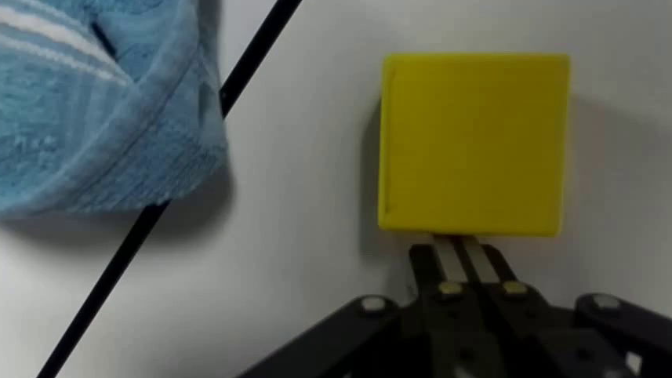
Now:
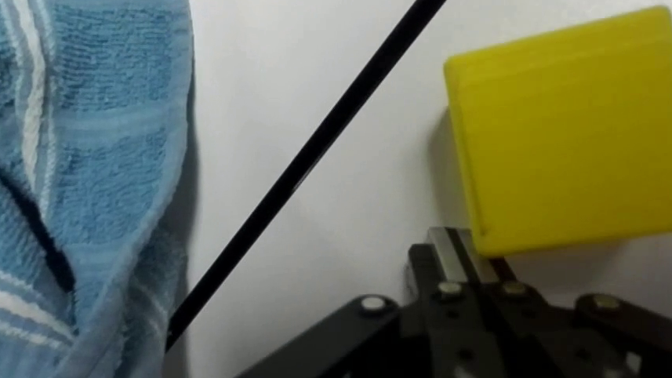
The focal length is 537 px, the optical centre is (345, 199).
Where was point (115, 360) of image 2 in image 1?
[199, 75]
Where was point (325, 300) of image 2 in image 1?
[366, 68]
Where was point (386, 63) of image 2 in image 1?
out of view
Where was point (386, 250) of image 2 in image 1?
[422, 9]
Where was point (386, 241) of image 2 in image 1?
[422, 0]
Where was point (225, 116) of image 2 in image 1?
out of view
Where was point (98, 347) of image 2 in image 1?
[184, 55]
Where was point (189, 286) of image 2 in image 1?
[221, 78]
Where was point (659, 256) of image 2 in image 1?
out of view
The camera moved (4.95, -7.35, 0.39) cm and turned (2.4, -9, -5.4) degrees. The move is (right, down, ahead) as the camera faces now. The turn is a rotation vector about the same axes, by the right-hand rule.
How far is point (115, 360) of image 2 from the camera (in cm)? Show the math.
In image 1: (199, 75)
Lens distortion: small
Corrected for the turn = (199, 75) rotated by (-2.4, 9, 5.4) degrees = (298, 93)
Disparity in y = 93 - 360 = -267 px
Pixels from centre = 93 - 199 = -106 px
Depth = (focal length * move down - pixels from centre * move ahead) / disparity = (537 * (-7.35) - (-106) * 0.39) / (-267) = (-3946.95 - (-41.34)) / (-267) = -3905.61 / (-267) = 14.6 cm
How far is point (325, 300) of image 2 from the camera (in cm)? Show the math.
In image 1: (366, 68)
Lens distortion: small
Corrected for the turn = (366, 68) rotated by (-2.4, 9, 5.4) degrees = (462, 96)
Disparity in y = 96 - 300 = -204 px
Pixels from centre = 96 - 199 = -103 px
Depth = (focal length * move down - pixels from centre * move ahead) / disparity = (537 * (-7.35) - (-103) * 0.39) / (-204) = (-3946.95 - (-40.17)) / (-204) = -3906.78 / (-204) = 19.2 cm
